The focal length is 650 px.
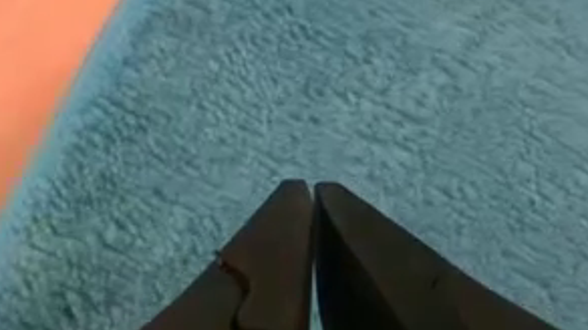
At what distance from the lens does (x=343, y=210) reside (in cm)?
9.3

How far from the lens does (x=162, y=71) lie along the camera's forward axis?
133mm

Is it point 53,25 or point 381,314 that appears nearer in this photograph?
point 381,314

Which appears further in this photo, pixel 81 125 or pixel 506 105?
pixel 506 105

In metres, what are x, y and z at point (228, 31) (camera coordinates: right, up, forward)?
(-0.014, 0.029, 0.138)

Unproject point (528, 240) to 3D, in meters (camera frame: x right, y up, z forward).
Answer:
(0.051, -0.016, 0.149)

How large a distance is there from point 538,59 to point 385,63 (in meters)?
0.039

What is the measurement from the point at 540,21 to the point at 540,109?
0.87 inches

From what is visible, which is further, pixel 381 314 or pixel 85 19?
pixel 85 19

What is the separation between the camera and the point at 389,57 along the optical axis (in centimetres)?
14.7

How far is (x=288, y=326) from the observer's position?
63 millimetres

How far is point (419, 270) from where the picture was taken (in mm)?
75

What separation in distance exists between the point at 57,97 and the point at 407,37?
7.8cm

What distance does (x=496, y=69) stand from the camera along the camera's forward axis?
0.153m

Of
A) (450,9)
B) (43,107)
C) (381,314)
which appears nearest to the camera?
(381,314)

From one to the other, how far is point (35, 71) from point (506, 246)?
4.19 inches

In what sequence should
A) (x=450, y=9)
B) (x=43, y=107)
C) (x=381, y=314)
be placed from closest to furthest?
(x=381, y=314) < (x=43, y=107) < (x=450, y=9)

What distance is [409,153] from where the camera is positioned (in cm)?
14.5

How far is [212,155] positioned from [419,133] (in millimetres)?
46

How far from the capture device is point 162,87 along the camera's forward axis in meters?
0.133

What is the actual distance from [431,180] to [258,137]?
3.9 centimetres

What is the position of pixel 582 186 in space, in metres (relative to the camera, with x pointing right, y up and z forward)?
(0.066, -0.004, 0.154)

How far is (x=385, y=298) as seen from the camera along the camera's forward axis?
6.9 centimetres
